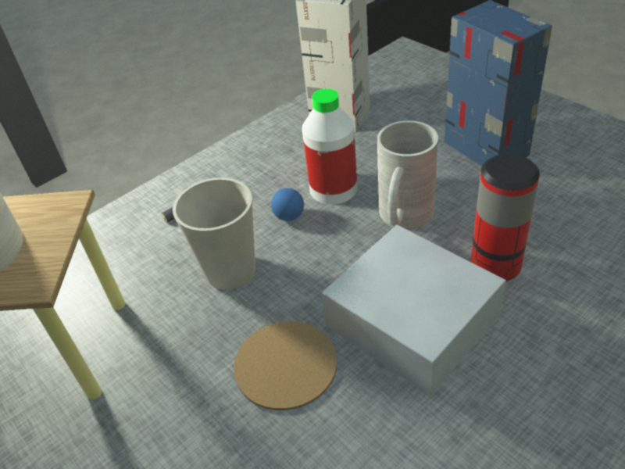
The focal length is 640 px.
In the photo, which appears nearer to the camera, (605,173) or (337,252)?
(337,252)

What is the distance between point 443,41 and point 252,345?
180.7cm

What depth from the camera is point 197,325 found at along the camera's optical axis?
2.193 ft

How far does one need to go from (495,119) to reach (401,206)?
6.21 inches

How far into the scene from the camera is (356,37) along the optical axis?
2.675ft

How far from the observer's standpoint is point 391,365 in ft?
1.97

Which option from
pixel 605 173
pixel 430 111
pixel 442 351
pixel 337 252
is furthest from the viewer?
pixel 430 111

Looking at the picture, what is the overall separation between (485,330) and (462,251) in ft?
0.37

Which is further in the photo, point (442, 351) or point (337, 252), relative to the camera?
point (337, 252)

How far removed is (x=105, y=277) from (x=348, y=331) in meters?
0.26

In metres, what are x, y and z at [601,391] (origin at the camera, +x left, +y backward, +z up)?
(-0.259, -0.570, -0.140)

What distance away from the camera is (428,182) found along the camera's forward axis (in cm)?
70.3

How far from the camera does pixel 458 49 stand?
2.452ft

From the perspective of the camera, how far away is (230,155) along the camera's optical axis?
2.889 feet

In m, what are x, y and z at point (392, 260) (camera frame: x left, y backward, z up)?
(-0.080, -0.636, -0.026)

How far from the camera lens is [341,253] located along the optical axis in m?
0.72

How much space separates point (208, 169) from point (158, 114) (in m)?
1.35

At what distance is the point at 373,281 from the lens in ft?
2.03

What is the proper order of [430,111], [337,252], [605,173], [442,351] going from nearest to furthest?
[442,351], [337,252], [605,173], [430,111]

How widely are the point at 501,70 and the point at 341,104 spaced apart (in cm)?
23.4

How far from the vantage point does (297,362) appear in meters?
0.62

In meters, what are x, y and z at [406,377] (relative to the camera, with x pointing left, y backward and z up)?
(-0.088, -0.593, -0.133)
